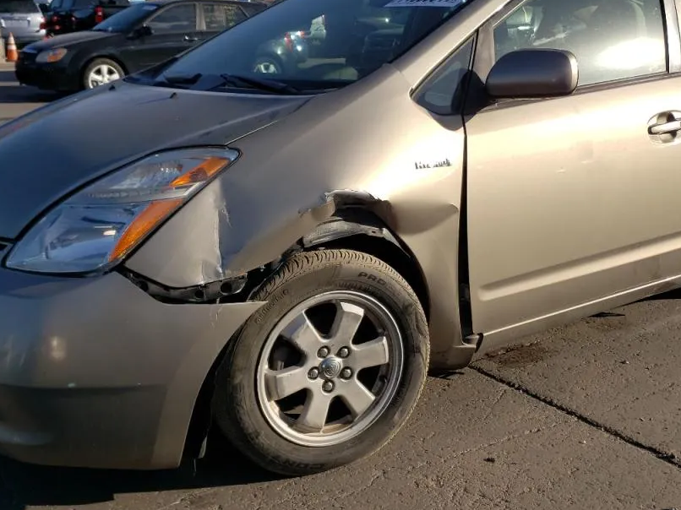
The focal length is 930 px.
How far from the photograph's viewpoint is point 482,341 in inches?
129

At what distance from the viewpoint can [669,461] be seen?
309 cm

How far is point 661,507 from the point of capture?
2812mm

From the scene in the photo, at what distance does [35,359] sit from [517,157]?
1675mm

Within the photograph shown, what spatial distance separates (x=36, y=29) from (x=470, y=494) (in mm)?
23786

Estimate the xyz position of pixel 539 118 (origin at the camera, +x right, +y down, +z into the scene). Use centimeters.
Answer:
(70, -48, 323)

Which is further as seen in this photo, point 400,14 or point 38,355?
point 400,14

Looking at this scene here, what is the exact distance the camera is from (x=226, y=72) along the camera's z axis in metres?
3.65

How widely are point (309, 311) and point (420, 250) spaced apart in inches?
16.5

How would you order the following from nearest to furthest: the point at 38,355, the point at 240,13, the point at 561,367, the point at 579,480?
1. the point at 38,355
2. the point at 579,480
3. the point at 561,367
4. the point at 240,13

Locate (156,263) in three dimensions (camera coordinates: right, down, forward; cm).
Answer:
(-50, 2, 257)

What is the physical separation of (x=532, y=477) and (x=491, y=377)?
78cm

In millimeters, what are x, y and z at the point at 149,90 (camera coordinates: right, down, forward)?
(-732, -631, 3570)

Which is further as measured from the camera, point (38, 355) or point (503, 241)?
point (503, 241)

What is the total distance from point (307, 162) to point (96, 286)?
2.35 feet

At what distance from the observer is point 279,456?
287 cm

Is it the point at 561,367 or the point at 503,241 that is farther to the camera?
the point at 561,367

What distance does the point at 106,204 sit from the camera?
8.71 ft

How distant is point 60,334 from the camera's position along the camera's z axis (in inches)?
98.2

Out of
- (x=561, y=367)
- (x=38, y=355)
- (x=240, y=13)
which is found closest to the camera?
(x=38, y=355)

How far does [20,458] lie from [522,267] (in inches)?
68.1

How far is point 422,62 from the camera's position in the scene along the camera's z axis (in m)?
3.10

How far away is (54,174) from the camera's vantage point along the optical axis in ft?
9.32
